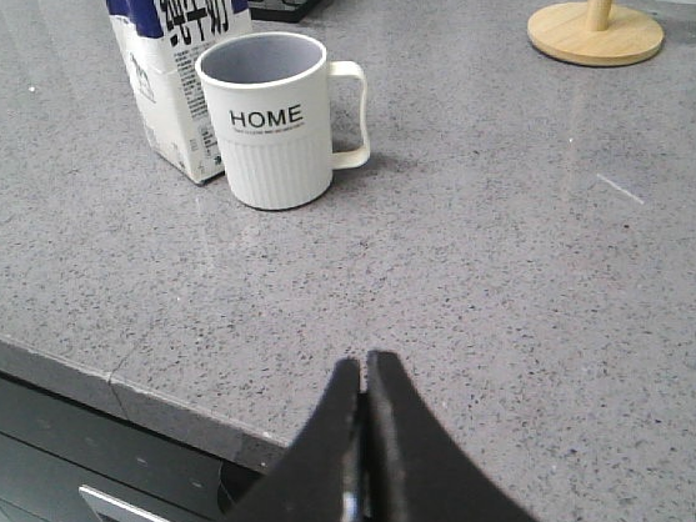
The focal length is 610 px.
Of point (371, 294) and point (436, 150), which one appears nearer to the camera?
point (371, 294)

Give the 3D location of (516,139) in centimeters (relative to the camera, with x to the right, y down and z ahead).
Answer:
(13.1, -9.5, 47.3)

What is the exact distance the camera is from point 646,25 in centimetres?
58.6

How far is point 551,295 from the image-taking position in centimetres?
34.9

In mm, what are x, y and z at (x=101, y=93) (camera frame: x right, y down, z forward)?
(-230, -158, 580)

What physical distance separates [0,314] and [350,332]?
207mm

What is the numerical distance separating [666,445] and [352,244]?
8.02 inches

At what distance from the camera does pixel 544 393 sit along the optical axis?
302mm

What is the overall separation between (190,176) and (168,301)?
0.392 ft

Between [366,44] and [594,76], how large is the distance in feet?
0.738

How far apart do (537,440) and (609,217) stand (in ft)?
0.580

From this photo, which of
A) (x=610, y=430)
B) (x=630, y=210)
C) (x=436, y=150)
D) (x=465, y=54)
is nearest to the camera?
(x=610, y=430)

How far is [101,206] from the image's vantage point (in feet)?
1.453

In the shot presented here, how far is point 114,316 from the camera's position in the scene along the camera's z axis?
1.187 ft

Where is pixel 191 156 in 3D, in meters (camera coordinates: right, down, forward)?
(-0.110, -0.074, 0.436)

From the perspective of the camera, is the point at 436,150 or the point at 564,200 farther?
the point at 436,150

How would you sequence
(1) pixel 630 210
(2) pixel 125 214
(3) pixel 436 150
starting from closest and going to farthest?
(1) pixel 630 210
(2) pixel 125 214
(3) pixel 436 150

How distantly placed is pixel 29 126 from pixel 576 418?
1.620 feet

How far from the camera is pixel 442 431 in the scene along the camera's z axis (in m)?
0.085

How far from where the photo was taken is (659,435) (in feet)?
0.924

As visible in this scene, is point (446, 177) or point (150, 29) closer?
point (150, 29)

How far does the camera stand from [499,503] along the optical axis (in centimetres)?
6.9

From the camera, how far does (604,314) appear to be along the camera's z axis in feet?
1.104
